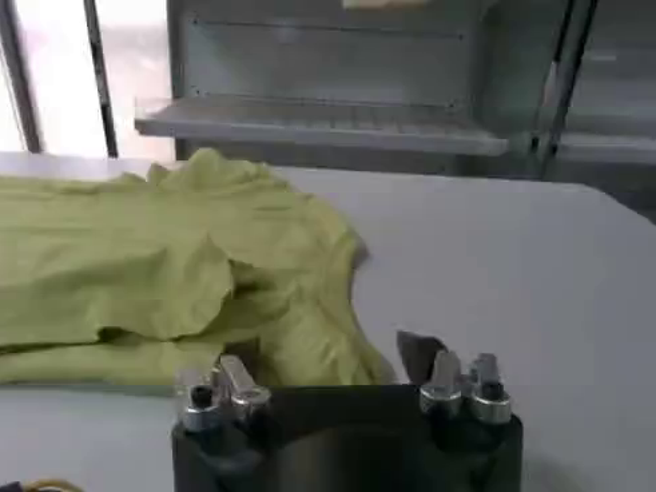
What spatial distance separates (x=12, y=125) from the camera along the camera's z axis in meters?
1.733

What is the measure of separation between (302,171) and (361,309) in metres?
0.299

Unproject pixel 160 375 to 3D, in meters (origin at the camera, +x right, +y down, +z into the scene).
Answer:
(-0.082, 0.063, 0.214)

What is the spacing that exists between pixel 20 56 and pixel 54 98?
0.171m

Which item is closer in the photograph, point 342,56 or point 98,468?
point 98,468

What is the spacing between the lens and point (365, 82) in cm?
135.9

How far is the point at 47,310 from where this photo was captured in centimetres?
25.9

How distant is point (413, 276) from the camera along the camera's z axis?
1.065 ft

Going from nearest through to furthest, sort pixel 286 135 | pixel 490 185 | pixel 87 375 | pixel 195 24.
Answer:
pixel 87 375
pixel 490 185
pixel 286 135
pixel 195 24

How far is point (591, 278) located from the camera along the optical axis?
33.6 cm

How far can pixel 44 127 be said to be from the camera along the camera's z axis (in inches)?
67.39

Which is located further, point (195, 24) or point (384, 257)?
point (195, 24)

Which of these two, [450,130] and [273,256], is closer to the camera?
[273,256]

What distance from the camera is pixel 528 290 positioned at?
31.4 cm

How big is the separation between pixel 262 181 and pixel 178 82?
1.061m

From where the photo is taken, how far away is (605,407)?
216mm

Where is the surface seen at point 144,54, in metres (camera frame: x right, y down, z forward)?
(-0.645, -0.675, 1.554)

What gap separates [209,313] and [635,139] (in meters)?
1.300

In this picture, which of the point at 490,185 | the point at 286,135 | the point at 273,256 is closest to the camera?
the point at 273,256

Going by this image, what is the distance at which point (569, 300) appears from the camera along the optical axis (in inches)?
12.03

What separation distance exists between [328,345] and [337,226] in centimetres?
15.3

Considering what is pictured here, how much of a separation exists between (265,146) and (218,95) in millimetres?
211

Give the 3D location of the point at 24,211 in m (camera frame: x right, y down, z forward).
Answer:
(-0.271, -0.030, 0.388)
